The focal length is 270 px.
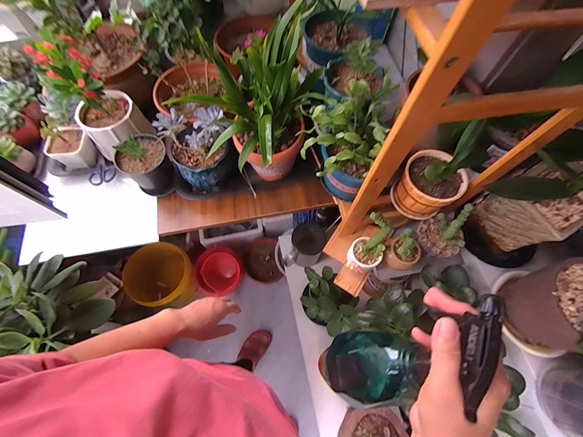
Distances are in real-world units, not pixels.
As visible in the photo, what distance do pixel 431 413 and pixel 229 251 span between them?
43.15 inches

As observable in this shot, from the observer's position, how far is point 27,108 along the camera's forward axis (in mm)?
647

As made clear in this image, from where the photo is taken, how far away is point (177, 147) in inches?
22.63

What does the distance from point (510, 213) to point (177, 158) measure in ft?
2.132

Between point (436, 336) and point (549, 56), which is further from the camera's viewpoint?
point (549, 56)

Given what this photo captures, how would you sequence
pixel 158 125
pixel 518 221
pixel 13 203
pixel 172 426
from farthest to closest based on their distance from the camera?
pixel 158 125 → pixel 518 221 → pixel 13 203 → pixel 172 426

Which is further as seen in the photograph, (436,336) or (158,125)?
(158,125)

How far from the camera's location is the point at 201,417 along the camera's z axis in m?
0.243

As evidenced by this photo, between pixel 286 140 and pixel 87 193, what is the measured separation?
1.811ft

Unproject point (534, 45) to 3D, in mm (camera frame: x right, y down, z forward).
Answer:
(387, -276, 423)

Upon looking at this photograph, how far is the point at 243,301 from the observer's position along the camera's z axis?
1277 millimetres

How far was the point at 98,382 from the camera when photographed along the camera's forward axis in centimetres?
23.2

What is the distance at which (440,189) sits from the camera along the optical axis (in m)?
0.490

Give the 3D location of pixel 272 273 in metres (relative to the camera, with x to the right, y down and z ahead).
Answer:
(-0.093, 0.261, 1.263)

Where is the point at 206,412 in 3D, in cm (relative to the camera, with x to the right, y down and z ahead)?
(-8.0, 18.3, 25.1)

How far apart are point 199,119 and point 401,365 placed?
0.529 meters

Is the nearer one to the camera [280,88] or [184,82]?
[280,88]

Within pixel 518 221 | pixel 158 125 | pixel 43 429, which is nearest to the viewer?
pixel 43 429

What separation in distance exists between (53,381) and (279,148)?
18.06 inches

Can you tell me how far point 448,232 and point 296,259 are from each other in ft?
1.890

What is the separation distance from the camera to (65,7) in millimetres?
548

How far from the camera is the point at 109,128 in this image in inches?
23.60

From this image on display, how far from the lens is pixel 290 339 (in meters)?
1.245
